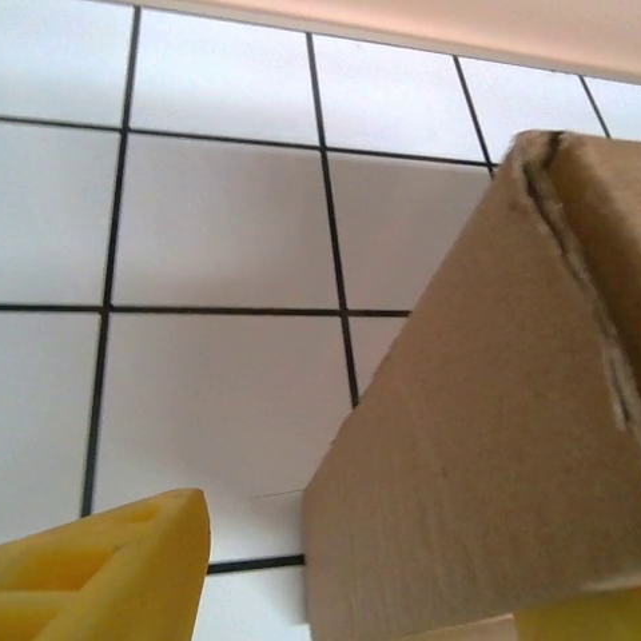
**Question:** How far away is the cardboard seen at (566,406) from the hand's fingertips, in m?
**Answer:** 0.050 m

